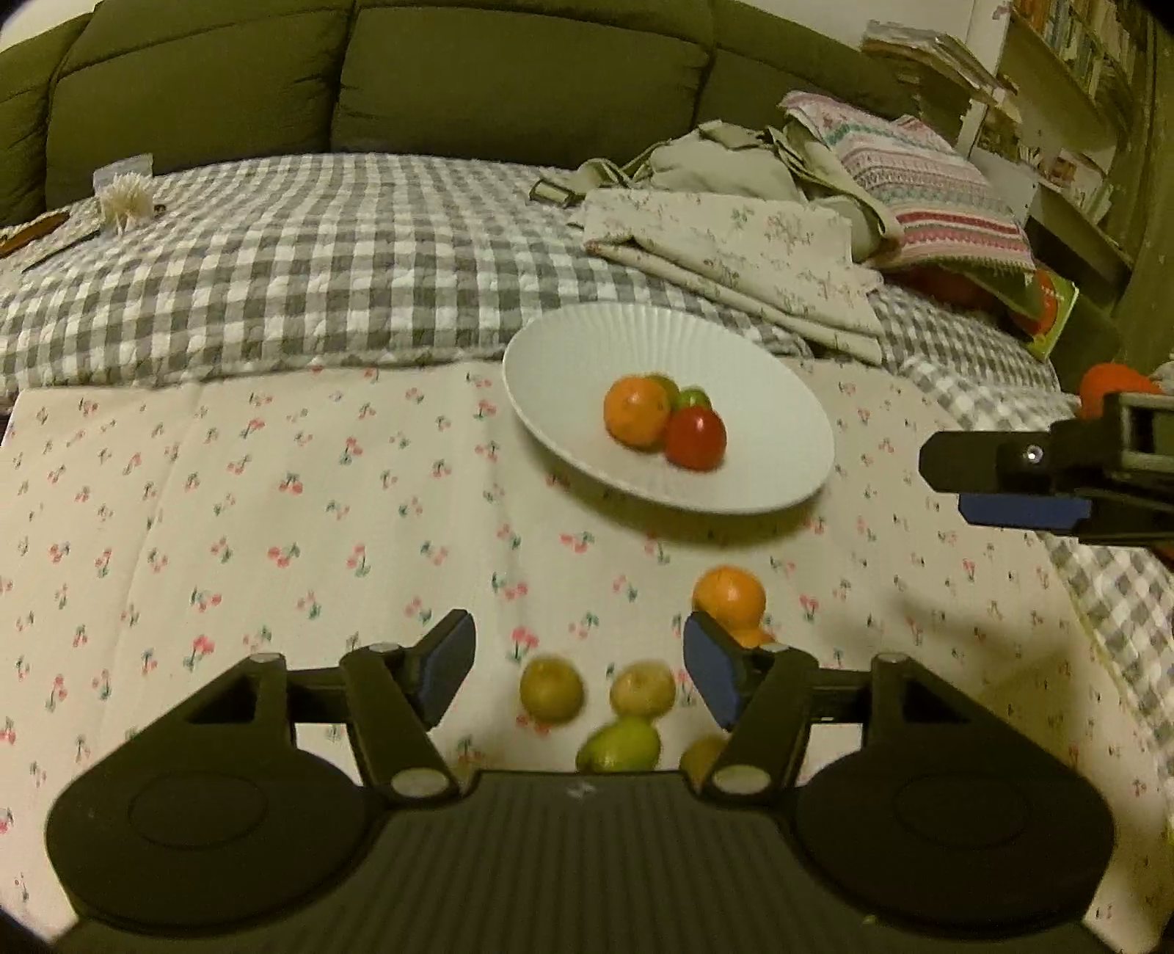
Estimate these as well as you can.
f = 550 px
### The red tomato near (695, 435) wider than 22 millimeters? True or false?
true

### State whether the striped pillow near (952, 216) lies to the right or left of the white plate near (560, 365) as seen in the image.
right

### Answer right or left: where is the striped pillow near (952, 216) relative to the red tomato near (695, 435) in the photo?
right

### To bring the green fruit near (629, 743) to the striped pillow near (952, 216), should the robot move it toward the left or the right side of the image?
right

